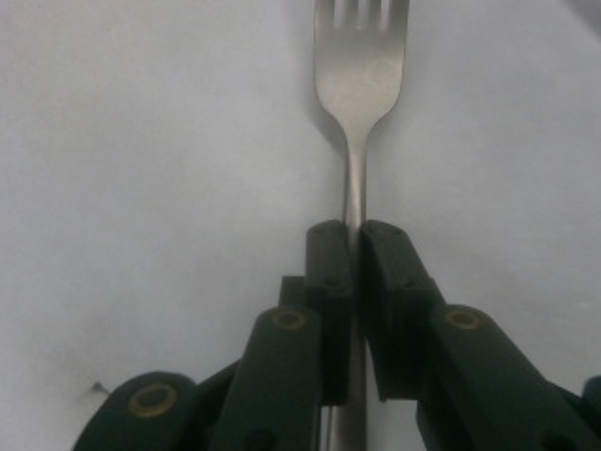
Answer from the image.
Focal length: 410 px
the surface at <235, 237> z distance from camera - 0.122 metres
distance from camera to the surface at <528, 352> - 0.114 metres
viewer distance to the surface at <40, 188> - 0.128 metres
